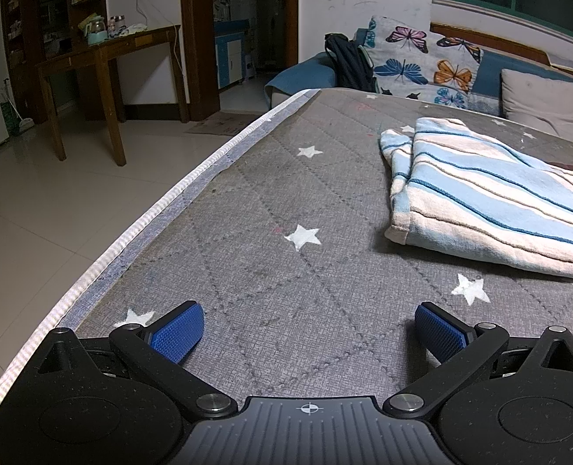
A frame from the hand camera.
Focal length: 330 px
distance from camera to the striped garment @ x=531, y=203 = 186 millimeters.
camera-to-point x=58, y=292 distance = 1092 millimeters.
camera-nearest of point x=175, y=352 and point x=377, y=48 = Point x=175, y=352.
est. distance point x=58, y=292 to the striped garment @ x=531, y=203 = 1456 millimeters.
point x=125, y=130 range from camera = 2342 millimeters.
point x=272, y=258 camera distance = 196 millimeters.
